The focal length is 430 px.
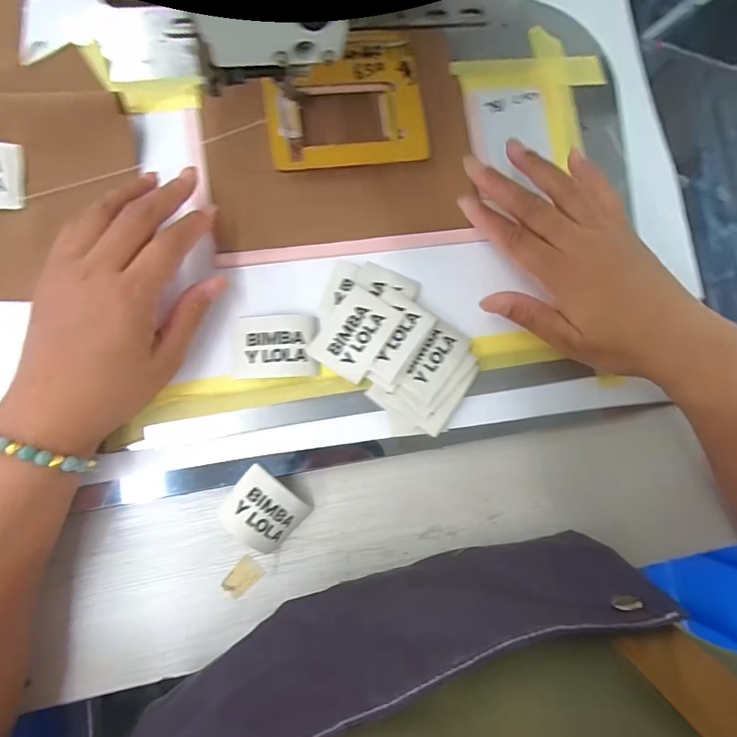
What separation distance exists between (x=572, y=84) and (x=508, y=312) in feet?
0.672

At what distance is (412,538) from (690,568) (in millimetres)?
379

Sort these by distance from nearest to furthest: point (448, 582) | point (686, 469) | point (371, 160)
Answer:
point (448, 582) → point (371, 160) → point (686, 469)

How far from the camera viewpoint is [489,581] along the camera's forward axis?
0.725 ft

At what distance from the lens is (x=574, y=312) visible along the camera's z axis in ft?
0.870

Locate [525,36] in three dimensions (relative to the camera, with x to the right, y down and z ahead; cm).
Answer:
(12.4, -26.2, 33.9)

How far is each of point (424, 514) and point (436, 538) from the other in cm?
1.9

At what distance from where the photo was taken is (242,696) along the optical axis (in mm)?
186

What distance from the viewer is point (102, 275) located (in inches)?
8.66

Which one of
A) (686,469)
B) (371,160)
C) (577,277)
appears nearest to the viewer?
(577,277)

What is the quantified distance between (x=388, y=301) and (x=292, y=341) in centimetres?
6.9

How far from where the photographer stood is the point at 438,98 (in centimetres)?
32.1

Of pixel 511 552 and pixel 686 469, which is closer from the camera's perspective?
pixel 511 552

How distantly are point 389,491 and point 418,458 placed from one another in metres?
0.031

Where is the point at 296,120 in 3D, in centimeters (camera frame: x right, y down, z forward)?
(-4.9, -16.8, 29.0)

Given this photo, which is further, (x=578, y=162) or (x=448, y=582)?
(x=578, y=162)

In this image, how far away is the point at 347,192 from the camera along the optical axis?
301 mm

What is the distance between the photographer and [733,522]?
1.036ft

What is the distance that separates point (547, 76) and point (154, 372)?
0.361m

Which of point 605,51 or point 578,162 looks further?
point 605,51

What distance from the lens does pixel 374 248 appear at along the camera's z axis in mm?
307

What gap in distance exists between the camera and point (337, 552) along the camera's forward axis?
11.77 inches

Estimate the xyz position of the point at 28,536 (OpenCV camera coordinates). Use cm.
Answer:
(-17.6, 8.7, 22.3)
